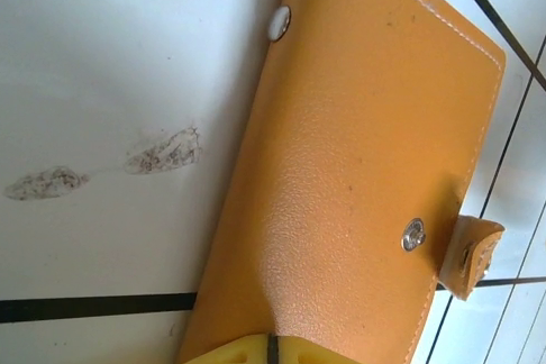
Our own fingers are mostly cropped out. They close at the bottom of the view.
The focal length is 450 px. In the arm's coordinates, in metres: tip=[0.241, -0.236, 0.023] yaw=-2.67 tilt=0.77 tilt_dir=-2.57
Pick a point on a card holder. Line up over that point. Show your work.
Card holder: at (358, 161)
Going straight down, the gripper lands at: (227, 324)
Gap right in the image: about 0.024 m
Gap up in the image: about 0.038 m
Image right, in the arm's axes = (cos(yaw), sin(yaw)) = (cos(-2.67), sin(-2.67)) = (-0.891, -0.454)
Image up, in the arm's axes = (-sin(yaw), cos(yaw)) = (0.454, -0.891)
Move = gap right * image right + gap up * image up = 0.024 * (-0.891, -0.454) + 0.038 * (0.454, -0.891) = (-0.004, -0.045) m
New position = tip + move = (0.241, -0.236) + (-0.004, -0.045) = (0.237, -0.281) m
Distance to move = sqrt((-0.004)^2 + (-0.045)^2) = 0.045 m
Lined up already (within 0.02 m)? 0.045 >= 0.02, so no
